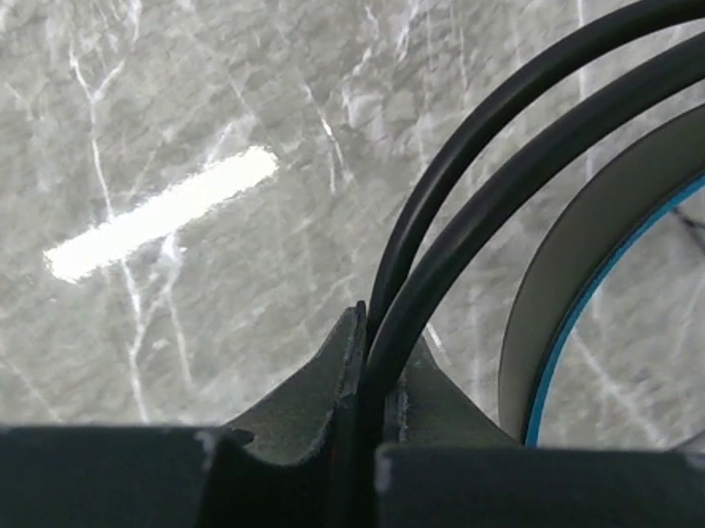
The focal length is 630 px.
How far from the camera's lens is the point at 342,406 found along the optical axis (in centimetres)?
8.9

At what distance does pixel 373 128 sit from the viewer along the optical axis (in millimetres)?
369

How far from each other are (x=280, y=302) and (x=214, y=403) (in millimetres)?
73

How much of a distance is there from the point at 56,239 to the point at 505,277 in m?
0.264

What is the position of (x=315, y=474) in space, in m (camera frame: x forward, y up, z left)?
(0.055, -0.018, 0.003)

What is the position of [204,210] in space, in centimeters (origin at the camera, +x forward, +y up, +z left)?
(37.2, 3.1, 8.5)

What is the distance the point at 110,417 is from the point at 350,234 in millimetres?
179

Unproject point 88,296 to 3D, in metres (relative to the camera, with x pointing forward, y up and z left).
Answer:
(0.375, -0.019, 0.152)

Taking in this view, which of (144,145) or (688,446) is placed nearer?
(144,145)

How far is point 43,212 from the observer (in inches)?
14.56

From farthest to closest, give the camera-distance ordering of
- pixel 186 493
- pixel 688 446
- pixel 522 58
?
pixel 688 446
pixel 522 58
pixel 186 493

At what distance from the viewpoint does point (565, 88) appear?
368 mm

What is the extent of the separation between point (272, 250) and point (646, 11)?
0.950ft

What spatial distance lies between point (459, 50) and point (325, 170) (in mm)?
108

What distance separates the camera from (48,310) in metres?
0.376

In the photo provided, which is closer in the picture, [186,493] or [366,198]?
[186,493]

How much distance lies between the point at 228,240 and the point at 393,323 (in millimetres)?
289

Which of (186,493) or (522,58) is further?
(522,58)

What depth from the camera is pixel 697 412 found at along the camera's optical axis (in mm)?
392

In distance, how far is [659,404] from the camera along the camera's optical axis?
0.391 m

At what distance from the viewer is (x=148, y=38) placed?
361 mm

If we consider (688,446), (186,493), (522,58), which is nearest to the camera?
(186,493)

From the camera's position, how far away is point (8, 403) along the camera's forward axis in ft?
1.249
